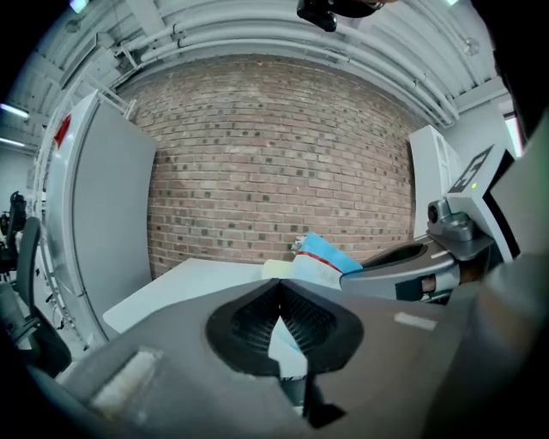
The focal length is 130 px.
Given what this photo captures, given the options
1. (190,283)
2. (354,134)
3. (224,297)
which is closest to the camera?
(224,297)

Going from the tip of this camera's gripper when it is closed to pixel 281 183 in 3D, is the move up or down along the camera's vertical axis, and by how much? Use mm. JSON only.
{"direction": "up", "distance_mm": 257}

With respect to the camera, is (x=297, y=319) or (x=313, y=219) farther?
(x=313, y=219)

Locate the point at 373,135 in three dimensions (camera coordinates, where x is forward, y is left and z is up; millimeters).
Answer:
(799, -787, 662)

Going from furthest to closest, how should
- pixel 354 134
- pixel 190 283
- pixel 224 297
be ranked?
pixel 354 134 > pixel 190 283 > pixel 224 297

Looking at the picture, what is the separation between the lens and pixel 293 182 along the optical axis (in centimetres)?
75.7

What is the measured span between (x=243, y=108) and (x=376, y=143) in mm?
1037

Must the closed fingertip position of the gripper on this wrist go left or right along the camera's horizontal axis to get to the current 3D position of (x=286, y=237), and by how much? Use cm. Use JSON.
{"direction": "right", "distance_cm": 5.0}

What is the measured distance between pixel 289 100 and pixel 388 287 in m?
1.091

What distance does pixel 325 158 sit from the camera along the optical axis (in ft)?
2.523

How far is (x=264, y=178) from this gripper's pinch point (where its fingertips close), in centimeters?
69.3

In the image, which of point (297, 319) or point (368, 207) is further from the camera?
point (368, 207)

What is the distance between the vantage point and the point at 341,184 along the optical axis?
2.585 feet

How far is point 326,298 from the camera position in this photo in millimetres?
64

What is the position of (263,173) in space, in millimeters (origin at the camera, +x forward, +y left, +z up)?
(738, 75, 258)

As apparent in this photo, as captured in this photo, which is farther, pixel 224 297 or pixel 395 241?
pixel 395 241

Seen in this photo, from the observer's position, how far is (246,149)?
0.720m

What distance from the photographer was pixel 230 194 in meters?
0.725

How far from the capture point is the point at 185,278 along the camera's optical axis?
472 millimetres

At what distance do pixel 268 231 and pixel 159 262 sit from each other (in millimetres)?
810

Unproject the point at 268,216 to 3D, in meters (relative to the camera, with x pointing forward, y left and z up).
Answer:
(0.752, 0.049, 0.005)

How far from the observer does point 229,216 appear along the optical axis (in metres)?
0.730

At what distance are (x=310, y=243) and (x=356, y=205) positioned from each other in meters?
0.847

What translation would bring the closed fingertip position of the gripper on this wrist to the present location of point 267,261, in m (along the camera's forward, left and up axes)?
(0.414, 0.047, -0.134)

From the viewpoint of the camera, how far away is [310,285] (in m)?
0.091

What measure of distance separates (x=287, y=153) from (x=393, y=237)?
1077mm

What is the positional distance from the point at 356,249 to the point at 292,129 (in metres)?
0.923
